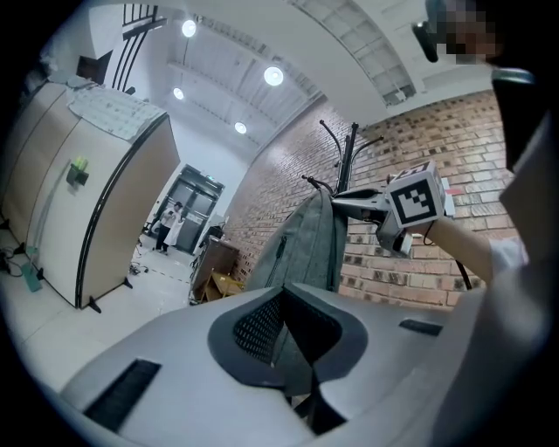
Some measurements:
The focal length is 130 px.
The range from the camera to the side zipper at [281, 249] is twenty-three centimetres.
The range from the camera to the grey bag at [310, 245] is twenty centimetres.
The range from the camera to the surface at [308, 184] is one hundred thirty-two centimetres.
